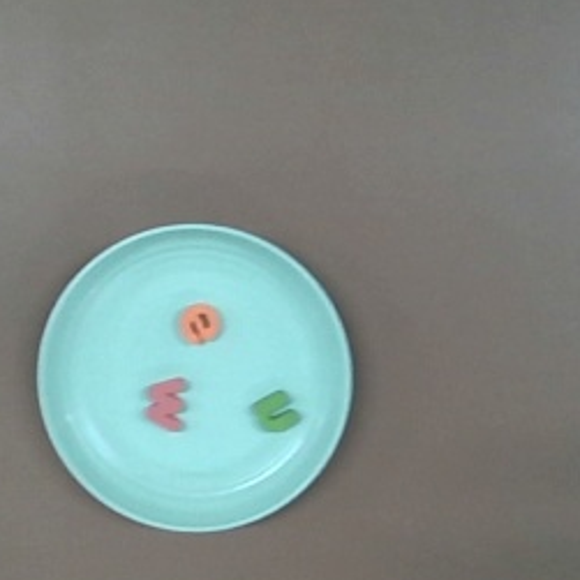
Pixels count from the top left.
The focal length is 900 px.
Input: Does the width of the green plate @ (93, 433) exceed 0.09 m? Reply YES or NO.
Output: YES
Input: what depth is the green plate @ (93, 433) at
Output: 59.3 cm
